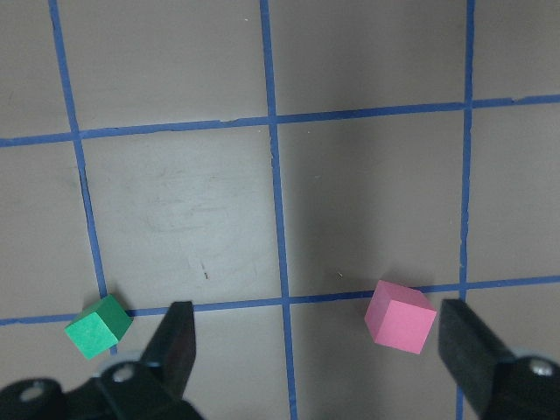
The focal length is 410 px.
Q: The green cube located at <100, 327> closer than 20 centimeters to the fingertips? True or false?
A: false
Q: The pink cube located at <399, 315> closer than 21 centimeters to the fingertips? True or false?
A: false
